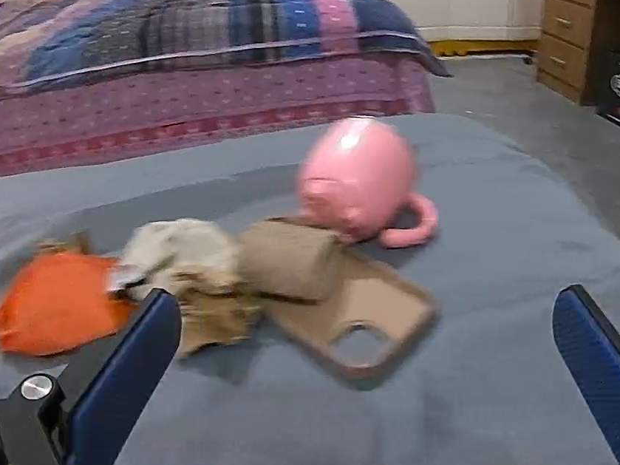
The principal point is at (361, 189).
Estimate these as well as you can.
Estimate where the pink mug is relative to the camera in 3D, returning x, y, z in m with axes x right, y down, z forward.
[-0.004, 0.008, 0.302]
